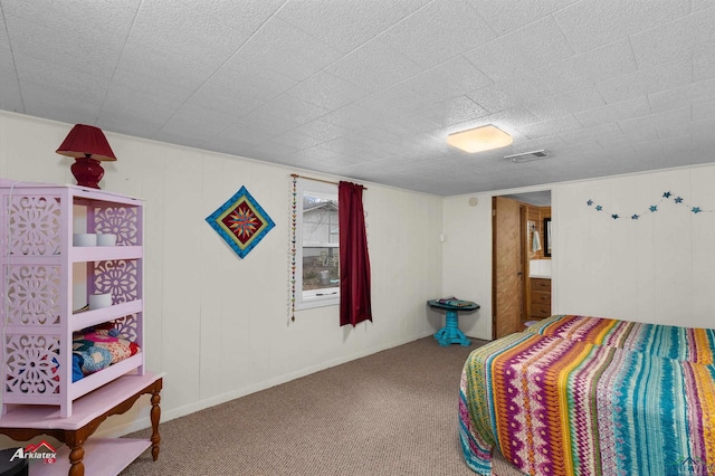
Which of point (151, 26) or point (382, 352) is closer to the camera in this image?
point (151, 26)

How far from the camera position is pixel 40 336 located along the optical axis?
1.77 metres

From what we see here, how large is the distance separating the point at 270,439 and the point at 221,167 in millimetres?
2353

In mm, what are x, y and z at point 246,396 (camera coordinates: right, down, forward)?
(-1076, 1530, 3352)

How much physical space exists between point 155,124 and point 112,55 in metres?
0.95

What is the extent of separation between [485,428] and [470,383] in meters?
0.28

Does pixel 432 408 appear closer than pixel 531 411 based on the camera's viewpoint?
No

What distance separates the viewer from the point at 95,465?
2012 millimetres

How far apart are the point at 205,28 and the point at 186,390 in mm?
2845

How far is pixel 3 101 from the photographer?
2.05 meters

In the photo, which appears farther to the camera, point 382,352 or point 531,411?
point 382,352

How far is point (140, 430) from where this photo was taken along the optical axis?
271 cm

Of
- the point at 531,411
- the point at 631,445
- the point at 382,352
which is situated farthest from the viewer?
the point at 382,352

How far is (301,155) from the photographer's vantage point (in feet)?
10.7

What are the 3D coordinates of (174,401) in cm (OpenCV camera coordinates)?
(-155, 139, 294)

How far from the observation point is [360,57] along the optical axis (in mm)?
1572

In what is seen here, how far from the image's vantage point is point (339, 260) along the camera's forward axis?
14.2ft

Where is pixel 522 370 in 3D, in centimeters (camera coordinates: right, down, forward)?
(101, 81, 212)

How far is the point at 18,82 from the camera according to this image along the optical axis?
182 centimetres

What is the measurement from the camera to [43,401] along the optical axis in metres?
1.74

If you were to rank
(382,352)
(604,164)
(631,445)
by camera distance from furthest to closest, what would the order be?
(382,352) > (604,164) > (631,445)

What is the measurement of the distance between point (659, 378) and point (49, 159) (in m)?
4.09

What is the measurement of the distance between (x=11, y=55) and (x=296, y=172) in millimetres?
2453
